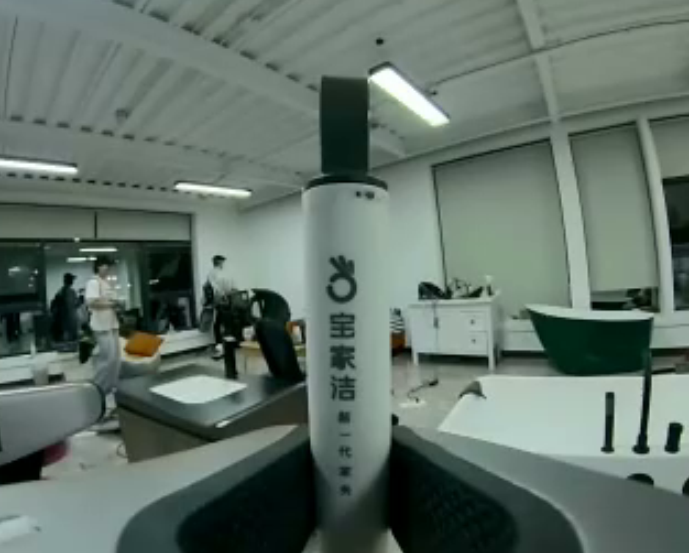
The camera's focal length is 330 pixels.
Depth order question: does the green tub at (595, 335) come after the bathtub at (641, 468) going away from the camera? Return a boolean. True
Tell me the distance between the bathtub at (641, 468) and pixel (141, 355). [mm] 5174 mm
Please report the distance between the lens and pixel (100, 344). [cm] 313.2 cm
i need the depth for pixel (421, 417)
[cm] 237.4 cm
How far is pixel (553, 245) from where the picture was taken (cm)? 324.6 cm
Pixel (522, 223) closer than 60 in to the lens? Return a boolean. False
